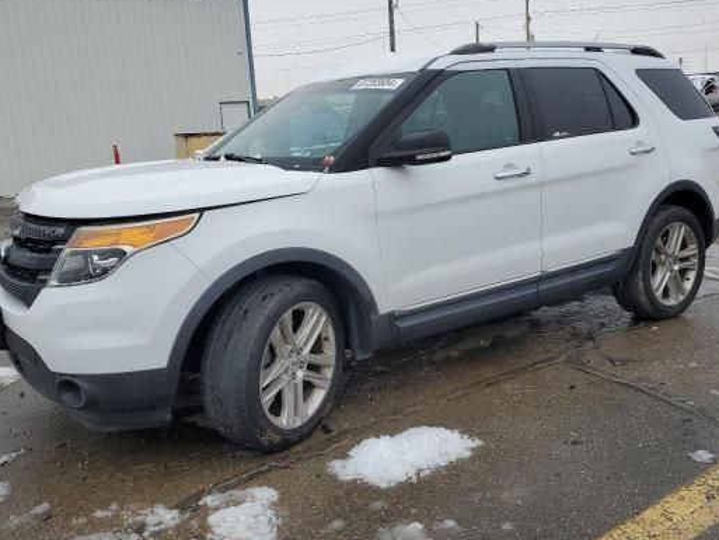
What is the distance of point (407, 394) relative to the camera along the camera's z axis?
13.1 ft

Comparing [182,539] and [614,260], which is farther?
[614,260]

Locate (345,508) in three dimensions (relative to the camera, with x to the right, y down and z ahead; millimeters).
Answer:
(-54, 914, 2874)

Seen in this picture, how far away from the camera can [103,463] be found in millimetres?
3361

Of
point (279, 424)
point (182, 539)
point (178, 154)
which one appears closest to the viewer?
point (182, 539)

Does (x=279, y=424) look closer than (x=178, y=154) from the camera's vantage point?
Yes

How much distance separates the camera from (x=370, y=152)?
3526 millimetres

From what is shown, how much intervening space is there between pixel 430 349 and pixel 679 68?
270 centimetres

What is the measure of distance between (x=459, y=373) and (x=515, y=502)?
4.67ft

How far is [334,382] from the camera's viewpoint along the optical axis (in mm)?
3525

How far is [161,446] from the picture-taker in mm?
3494

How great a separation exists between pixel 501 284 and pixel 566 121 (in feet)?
3.58

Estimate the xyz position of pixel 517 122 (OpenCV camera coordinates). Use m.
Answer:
(0.88, -0.82, 4.12)

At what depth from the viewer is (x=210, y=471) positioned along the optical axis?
126 inches

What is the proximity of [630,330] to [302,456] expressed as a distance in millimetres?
2633

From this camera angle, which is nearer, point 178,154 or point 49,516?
point 49,516

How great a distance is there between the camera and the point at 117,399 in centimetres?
297

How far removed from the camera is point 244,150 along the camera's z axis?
13.4ft

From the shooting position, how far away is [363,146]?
11.5 feet

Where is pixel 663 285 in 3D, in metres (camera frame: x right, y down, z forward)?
(2.03, 0.10, 4.99)

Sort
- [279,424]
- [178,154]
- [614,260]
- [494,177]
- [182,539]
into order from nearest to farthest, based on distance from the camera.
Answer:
1. [182,539]
2. [279,424]
3. [494,177]
4. [614,260]
5. [178,154]

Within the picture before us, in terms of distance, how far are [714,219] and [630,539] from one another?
129 inches

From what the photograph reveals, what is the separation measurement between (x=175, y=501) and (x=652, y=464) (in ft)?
6.43
